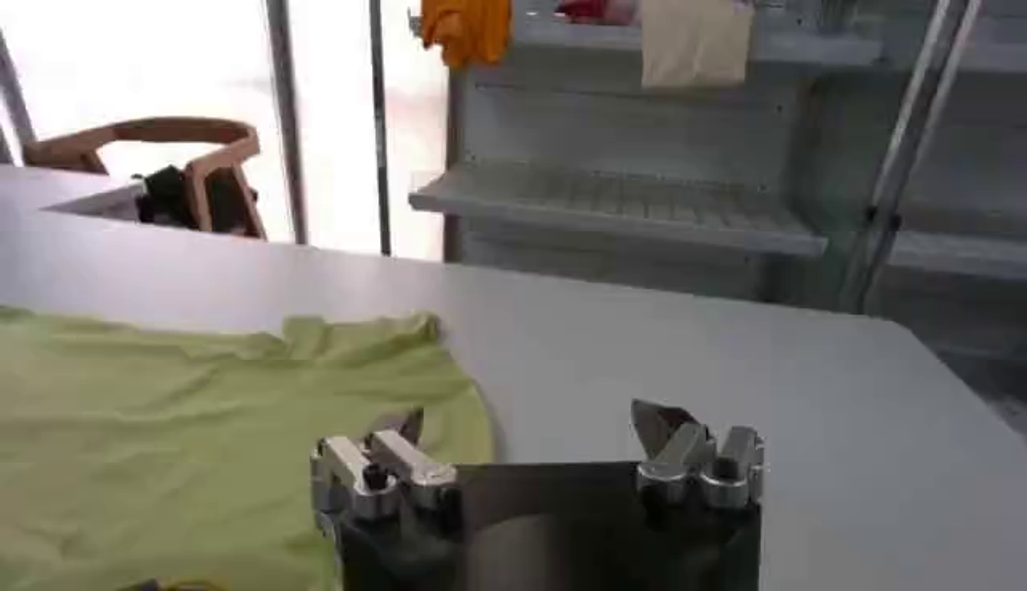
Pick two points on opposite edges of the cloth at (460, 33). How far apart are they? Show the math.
Actual size ≈ 17.8 cm
Endpoints: (421, 33), (507, 33)
Apparent size = 507 − 421 = 86 px
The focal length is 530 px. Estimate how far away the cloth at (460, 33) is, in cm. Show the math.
Depth = focal length × actual size ÷ apparent size = 530 × 17.8 ÷ 86 = 109.7 cm
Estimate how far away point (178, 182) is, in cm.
157.2
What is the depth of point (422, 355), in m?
0.471
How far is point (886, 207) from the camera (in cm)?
93.5
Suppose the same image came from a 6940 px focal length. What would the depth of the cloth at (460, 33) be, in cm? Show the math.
Depth = focal length × actual size ÷ apparent size = 6940 × 17.8 ÷ 86 = 1436.4 cm
